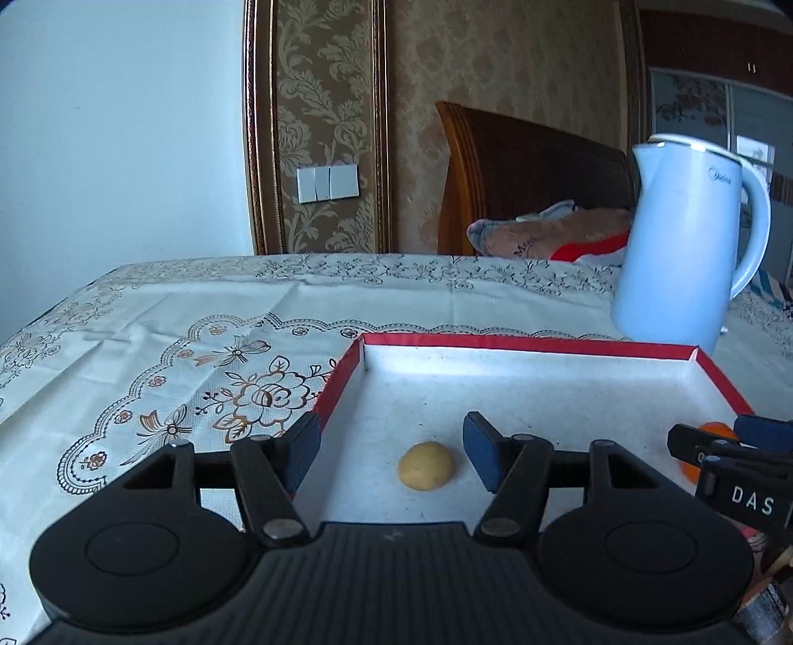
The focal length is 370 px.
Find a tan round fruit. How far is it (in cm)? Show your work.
Position in the image: (427, 464)
Endpoints: (398, 466), (454, 466)
Size in the image = 454 - 398 = 56 px
Physical size ~ 3.1 cm
Distance from the camera = focal length * physical size / size in the image = 370 * 3.1 / 56 = 20.5 cm
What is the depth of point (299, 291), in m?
0.468
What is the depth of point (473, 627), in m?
0.038
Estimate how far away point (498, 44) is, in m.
1.124
